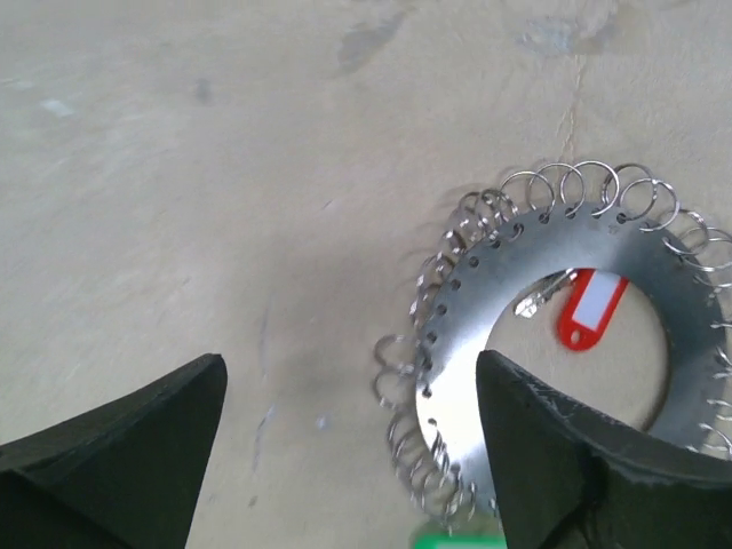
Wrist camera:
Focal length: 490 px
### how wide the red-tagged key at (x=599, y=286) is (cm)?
Best guess: 1.9 centimeters.

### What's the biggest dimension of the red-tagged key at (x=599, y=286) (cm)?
It comes to about 3.5 centimeters.

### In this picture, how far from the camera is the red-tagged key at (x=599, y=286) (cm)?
The depth is 20.6 centimeters.

